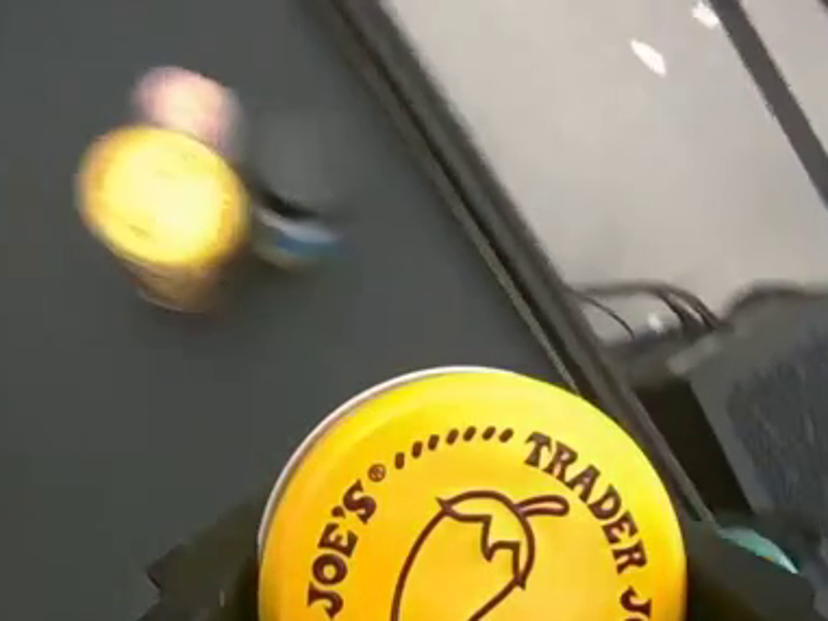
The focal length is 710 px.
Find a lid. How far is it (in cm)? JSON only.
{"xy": [474, 556], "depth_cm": 7.2}
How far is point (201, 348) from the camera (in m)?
0.358
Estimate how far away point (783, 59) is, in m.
1.514
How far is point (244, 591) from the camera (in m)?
0.073
